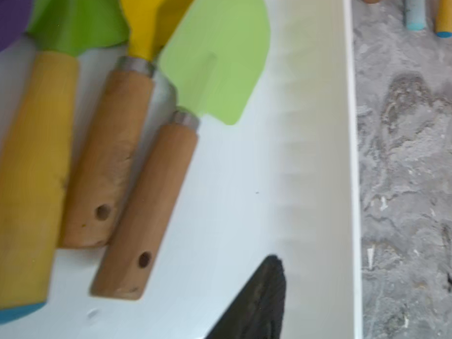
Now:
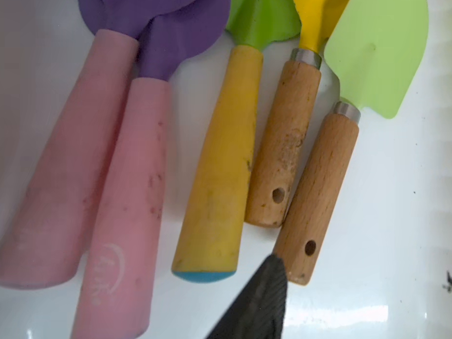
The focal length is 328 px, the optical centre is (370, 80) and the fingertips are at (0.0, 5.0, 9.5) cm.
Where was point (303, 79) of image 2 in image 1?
[133, 88]
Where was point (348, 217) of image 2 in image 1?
[188, 224]
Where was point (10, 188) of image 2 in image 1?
out of view
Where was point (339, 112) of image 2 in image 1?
[176, 121]
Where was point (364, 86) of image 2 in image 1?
[204, 95]
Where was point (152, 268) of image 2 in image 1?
out of view
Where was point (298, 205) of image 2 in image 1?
[129, 219]
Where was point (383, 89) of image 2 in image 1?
[224, 97]
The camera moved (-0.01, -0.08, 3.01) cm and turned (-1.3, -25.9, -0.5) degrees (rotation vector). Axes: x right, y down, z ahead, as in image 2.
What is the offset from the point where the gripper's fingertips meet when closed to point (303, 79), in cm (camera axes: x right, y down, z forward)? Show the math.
Same point in image 1: (133, 88)
Lens distortion: small
Corrected for the turn = (133, 88) rotated by (1.3, 25.9, 0.5) degrees = (312, 79)
Disparity in x = 312 - 303 = 9 px, too small to triangulate
Depth ~ 17.4 cm
Right of the camera = (x - centre x) * depth / focal length = (303 - 370) * 17.4 / 328 = -3.6 cm
Down from the camera = (y - centre y) * depth / focal length = (79 - 80) * 17.4 / 328 = -0.1 cm
Offset = (right, down, depth) - fingertips = (-3.6, -0.1, 17.4) - (0.0, 5.0, 9.5) = (-3.6, -5.1, 7.9) cm
Would closing now pinch that exact spot? no
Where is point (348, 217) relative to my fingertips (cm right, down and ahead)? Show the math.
Same point in image 1: (188, 224)
Lens distortion: small
Corrected for the turn = (188, 224) rotated by (1.3, 25.9, 0.5) degrees = (352, 197)
Disparity in y = 197 - 217 = -20 px
Pixels from centre = 197 - 80 = 117 px
Depth = (focal length * move down - pixels from centre * move ahead) / disparity = (328 * (-0.08) - 117 * 3.01) / (-20) = (-26.24 - 352.17) / (-20) = -378.41 / (-20) = 18.9 cm
Right of the camera ~ -1.2 cm
Down from the camera ~ 7.4 cm
Offset = (right, down, depth) - fingertips = (-1.2, 7.4, 18.9) - (0.0, 5.0, 9.5) = (-1.2, 2.4, 9.4) cm
Would closing now pinch that exact spot? no
